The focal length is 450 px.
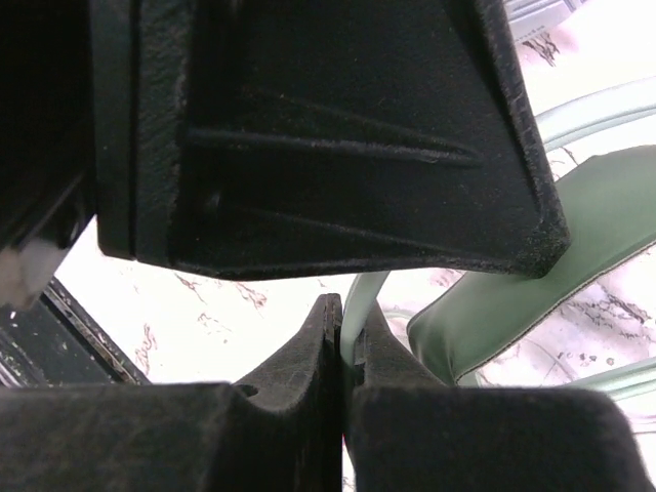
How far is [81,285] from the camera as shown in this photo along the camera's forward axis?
1.200 ft

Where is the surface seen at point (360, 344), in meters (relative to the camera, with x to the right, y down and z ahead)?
(0.008, 0.022, 0.100)

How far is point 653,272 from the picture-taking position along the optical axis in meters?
0.283

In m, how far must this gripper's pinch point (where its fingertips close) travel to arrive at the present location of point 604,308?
0.234

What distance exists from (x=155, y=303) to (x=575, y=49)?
35.3 cm

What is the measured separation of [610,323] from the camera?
0.292 meters

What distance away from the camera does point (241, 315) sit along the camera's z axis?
34.3 centimetres

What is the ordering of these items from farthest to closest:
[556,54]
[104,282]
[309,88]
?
[104,282]
[556,54]
[309,88]

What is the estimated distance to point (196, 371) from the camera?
35.4 cm

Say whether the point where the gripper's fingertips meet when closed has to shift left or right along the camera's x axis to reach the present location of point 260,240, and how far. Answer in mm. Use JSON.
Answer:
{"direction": "left", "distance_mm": 19}

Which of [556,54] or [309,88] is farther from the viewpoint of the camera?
[556,54]

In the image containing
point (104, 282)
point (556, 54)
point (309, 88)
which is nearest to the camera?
point (309, 88)

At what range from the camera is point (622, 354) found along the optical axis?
29.2 centimetres

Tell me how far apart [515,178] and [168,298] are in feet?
1.049

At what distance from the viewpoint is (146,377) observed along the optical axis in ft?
1.192

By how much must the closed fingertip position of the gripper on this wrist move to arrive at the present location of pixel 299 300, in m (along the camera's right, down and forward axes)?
(-0.029, 0.021, 0.184)

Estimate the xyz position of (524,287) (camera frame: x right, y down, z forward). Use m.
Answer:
(0.045, 0.010, 0.098)

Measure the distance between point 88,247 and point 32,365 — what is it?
0.112m

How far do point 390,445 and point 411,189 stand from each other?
52mm

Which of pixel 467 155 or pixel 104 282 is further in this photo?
pixel 104 282

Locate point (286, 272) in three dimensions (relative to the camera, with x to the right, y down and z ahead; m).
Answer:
(-0.007, 0.004, 0.074)

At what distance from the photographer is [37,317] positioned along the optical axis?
0.376 meters

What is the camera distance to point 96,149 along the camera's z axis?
0.055 metres

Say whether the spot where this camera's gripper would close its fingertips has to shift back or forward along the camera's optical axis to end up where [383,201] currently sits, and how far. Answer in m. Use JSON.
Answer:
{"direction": "back", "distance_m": 0.072}

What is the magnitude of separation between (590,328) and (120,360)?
1.170 feet

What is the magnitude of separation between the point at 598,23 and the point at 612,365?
234mm

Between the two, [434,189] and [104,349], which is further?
[104,349]
